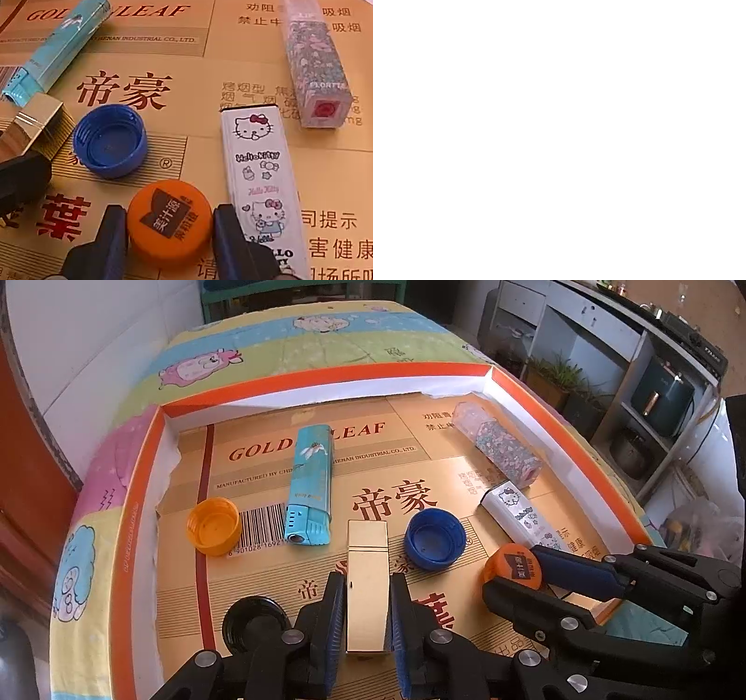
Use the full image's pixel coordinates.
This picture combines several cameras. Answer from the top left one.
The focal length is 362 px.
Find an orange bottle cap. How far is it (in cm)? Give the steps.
Position in the image: (169, 223)
Edges: (169, 179), (169, 269)
Span in the image = 269 - 179 = 90 px
True span ≈ 3.1 cm
Distance = focal length × true span / span in the image = 362 × 3.1 / 90 = 12.5 cm
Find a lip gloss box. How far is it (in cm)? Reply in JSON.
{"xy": [314, 58], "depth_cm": 14.7}
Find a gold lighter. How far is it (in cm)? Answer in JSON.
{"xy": [41, 117], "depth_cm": 15.0}
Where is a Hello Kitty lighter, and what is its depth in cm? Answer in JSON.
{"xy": [261, 181], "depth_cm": 12.6}
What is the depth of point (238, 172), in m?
0.130
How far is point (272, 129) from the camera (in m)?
0.137
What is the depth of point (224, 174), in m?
0.142
